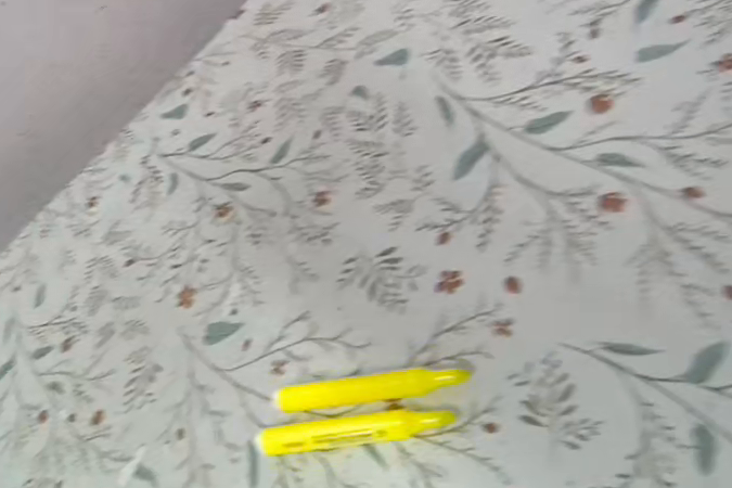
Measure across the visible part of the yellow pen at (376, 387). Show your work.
True size ≈ 12.0 cm
Edge pixels: (275, 402), (471, 375)
Apparent size = √((471 - 275)² + (402 - 375)²) = 198 px
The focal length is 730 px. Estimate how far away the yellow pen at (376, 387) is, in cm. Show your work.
Distance from the camera = focal length · true size / apparent size = 730 · 12.0 / 198 = 44.2 cm
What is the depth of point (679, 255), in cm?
40.2
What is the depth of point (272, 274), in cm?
53.7
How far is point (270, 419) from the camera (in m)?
0.469
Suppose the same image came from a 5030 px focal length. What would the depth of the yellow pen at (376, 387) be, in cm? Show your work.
Distance from the camera = focal length · true size / apparent size = 5030 · 12.0 / 198 = 304.8 cm
